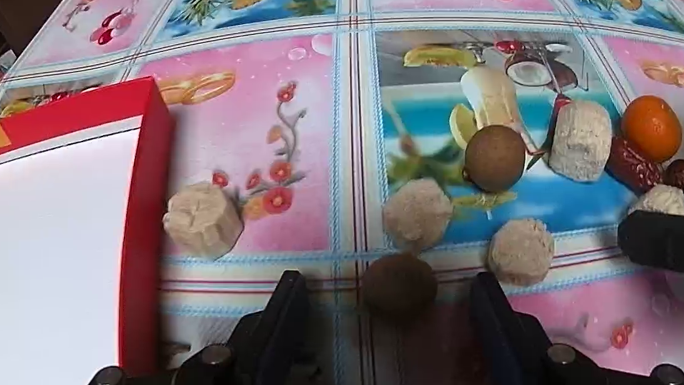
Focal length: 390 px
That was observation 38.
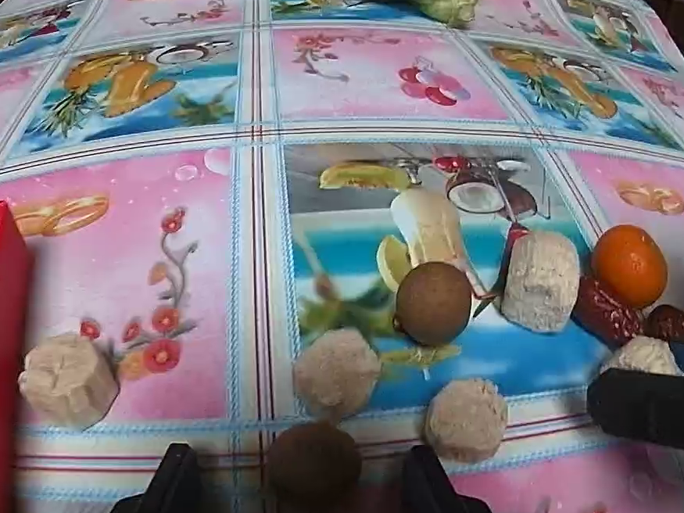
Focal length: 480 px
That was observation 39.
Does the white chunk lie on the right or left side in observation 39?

right

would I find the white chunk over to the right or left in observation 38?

right

